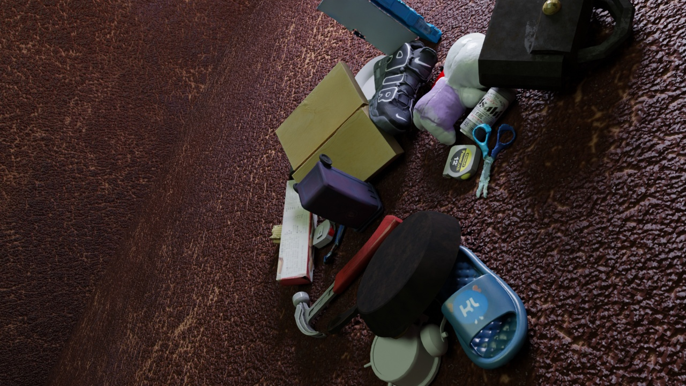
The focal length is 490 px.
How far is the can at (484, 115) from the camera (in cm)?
84.7
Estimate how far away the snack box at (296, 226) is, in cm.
116.2
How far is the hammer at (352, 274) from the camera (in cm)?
98.1
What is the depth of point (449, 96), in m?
0.867
